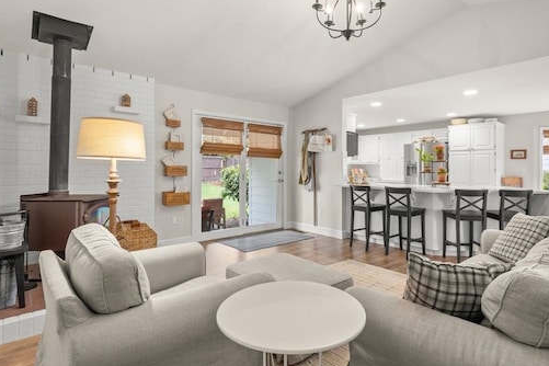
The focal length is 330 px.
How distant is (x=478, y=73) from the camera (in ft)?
12.1

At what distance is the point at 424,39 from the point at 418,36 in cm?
11

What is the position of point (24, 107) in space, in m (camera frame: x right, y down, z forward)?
(-2.62, -0.80, 3.71)

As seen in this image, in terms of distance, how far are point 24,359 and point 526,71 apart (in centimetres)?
526

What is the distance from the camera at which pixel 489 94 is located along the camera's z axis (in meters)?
4.66

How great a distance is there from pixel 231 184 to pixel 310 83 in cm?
213

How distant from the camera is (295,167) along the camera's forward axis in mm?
6240

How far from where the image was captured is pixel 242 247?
4796 millimetres

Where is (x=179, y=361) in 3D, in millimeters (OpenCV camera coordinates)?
(-380, 723, 1393)

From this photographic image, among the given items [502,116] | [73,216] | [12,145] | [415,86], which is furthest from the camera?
[502,116]

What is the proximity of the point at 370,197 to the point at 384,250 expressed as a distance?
0.82 meters

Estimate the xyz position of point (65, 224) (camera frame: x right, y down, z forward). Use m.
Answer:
(-1.74, 0.34, 2.94)

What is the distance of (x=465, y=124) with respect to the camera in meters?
6.37

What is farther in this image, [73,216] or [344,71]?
[344,71]

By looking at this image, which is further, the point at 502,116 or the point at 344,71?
the point at 502,116

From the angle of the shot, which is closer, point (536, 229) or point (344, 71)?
point (536, 229)

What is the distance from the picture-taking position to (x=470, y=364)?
3.18 feet

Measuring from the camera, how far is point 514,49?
3.27 meters

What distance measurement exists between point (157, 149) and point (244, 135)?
1509mm

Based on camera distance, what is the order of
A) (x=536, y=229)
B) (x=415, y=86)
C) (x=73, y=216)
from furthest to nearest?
(x=415, y=86)
(x=73, y=216)
(x=536, y=229)

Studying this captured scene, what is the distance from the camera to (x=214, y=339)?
147 cm

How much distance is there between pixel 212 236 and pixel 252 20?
3.22m

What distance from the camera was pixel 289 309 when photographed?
4.34ft
